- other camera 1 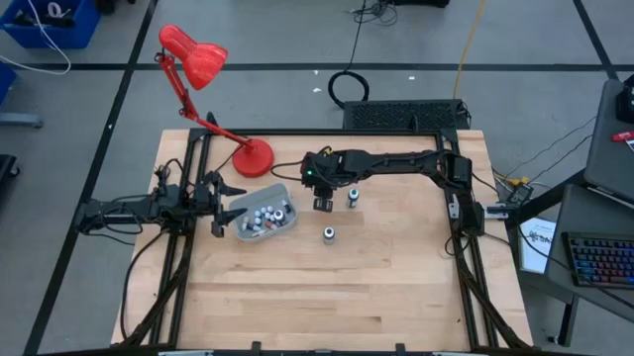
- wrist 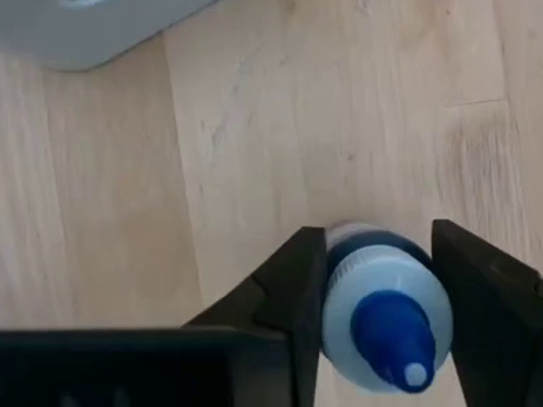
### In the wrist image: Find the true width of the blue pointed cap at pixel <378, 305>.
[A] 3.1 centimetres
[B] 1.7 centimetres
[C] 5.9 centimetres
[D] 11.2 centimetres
B

